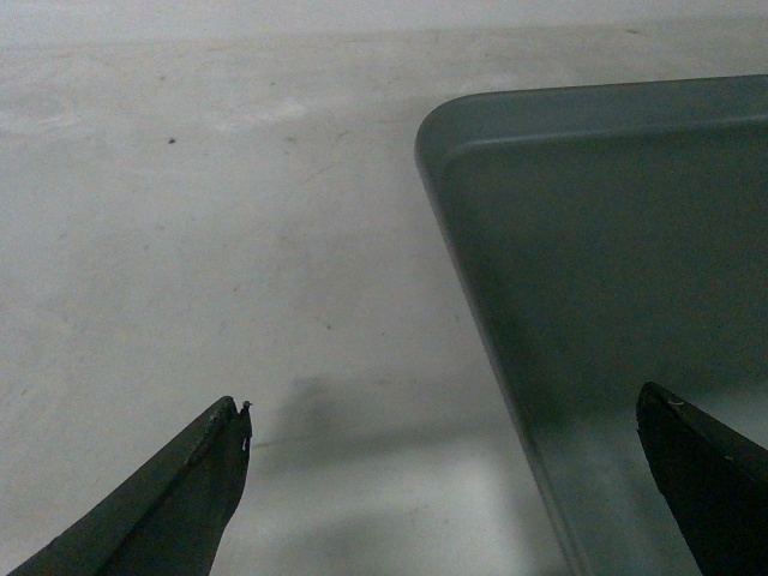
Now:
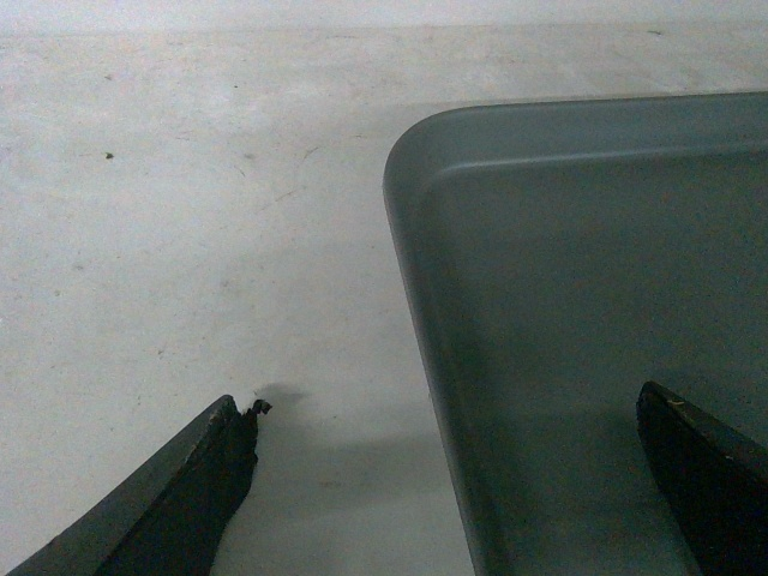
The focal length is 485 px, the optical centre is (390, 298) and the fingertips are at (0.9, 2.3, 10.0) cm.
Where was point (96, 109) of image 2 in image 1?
[156, 104]
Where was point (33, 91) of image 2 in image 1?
[101, 91]
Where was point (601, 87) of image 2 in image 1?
[588, 78]
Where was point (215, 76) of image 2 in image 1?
[254, 75]
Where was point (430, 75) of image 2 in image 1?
[438, 71]
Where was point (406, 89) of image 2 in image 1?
[418, 83]
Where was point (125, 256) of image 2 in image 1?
[190, 224]
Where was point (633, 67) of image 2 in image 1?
[615, 62]
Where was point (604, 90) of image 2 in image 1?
[590, 81]
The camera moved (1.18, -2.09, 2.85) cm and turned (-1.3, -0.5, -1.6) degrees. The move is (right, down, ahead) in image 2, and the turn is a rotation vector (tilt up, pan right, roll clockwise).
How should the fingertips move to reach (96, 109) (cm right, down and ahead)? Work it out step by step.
Match in image 1: (156, 104)
Lens distortion: small
With the camera's turn undone = (156, 104) rotated by (1.3, 0.5, 1.6) degrees = (165, 85)
Shift in x = 165 - 96 = 69 px
Pixels from centre = 165 - 390 = -225 px
Depth = (focal length × move right - pixels from centre × move ahead) / shift = (485 × 1.18 - (-225) × 2.85) / 69 = (572.3 - (-641.25)) / 69 = 1213.55 / 69 = 17.6 cm
Right of the camera = (x - centre x) × depth / focal length = (96 - 390) × 17.6 / 485 = -10.7 cm
Down from the camera = (y - centre y) × depth / focal length = (109 - 298) × 17.6 / 485 = -6.9 cm
From the fingertips = (right, down, depth) - fingertips = (-10.7, -6.9, 17.6) - (0.9, 2.3, 10.0) = (-11.6, -9.2, 7.6) cm
If I closed now, would that point be between the fingertips? no
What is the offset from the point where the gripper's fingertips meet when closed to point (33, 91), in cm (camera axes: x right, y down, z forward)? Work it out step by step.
Match in image 1: (101, 91)
Lens distortion: small
With the camera's turn undone = (101, 91) rotated by (1.3, 0.5, 1.6) degrees = (110, 71)
Shift in x = 110 - 33 = 77 px
Pixels from centre = 110 - 390 = -280 px
Depth = (focal length × move right - pixels from centre × move ahead) / shift = (485 × 1.18 - (-280) × 2.85) / 77 = (572.3 - (-798)) / 77 = 1370.3 / 77 = 17.8 cm
Right of the camera = (x - centre x) × depth / focal length = (33 - 390) × 17.8 / 485 = -13.1 cm
Down from the camera = (y - centre y) × depth / focal length = (91 - 298) × 17.8 / 485 = -7.6 cm
From the fingertips = (right, down, depth) - fingertips = (-13.1, -7.6, 17.8) - (0.9, 2.3, 10.0) = (-14.0, -9.9, 7.8) cm
If I closed now, would that point be between the fingertips? no
